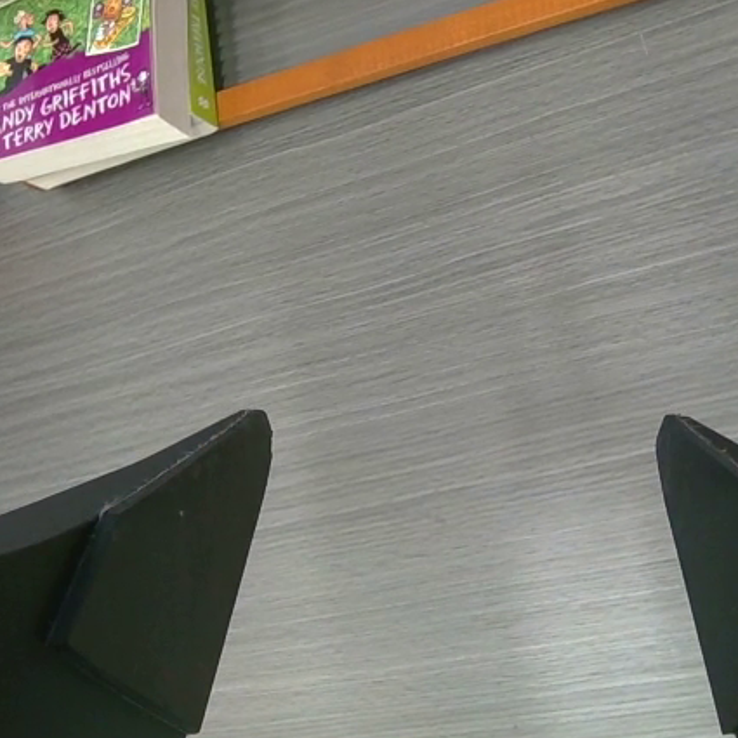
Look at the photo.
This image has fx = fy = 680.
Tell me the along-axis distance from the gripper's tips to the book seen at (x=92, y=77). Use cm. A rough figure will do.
About 26cm.
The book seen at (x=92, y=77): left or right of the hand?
Left.
